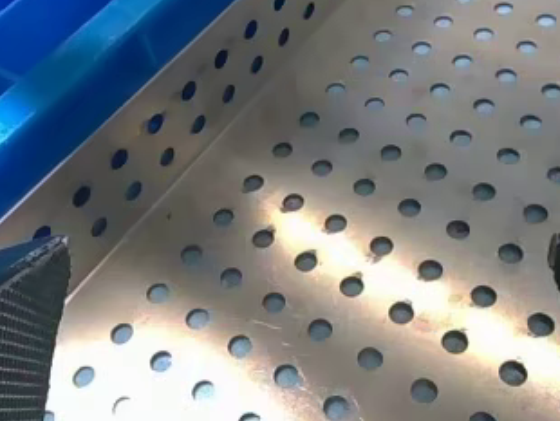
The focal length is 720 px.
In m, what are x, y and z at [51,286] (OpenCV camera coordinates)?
(-0.030, 0.010, 0.092)

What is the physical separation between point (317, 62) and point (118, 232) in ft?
0.323

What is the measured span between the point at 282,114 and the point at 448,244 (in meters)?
0.075

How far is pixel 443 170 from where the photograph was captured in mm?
230

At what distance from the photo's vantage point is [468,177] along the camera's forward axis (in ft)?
0.740

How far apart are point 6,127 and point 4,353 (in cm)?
11.6

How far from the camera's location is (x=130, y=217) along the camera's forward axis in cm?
22.6

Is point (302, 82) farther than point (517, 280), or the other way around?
point (302, 82)

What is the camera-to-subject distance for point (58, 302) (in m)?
0.095

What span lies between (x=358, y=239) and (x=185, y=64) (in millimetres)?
75

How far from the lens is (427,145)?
0.235 metres

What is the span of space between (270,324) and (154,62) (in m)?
0.083

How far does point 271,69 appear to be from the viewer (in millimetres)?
260

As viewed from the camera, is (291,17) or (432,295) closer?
(432,295)

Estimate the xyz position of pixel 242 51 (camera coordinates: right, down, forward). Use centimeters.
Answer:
(-1.3, -5.4, 23.9)

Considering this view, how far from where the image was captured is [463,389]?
0.617 feet

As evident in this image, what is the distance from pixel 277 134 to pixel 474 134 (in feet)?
0.212

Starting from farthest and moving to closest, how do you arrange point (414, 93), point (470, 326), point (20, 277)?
point (414, 93), point (470, 326), point (20, 277)

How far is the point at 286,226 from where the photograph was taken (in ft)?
0.734

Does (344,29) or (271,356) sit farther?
(344,29)

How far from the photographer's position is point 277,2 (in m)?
0.248

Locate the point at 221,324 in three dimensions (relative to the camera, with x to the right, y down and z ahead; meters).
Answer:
(-0.017, 0.032, 0.207)

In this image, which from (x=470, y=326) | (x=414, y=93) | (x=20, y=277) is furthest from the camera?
(x=414, y=93)
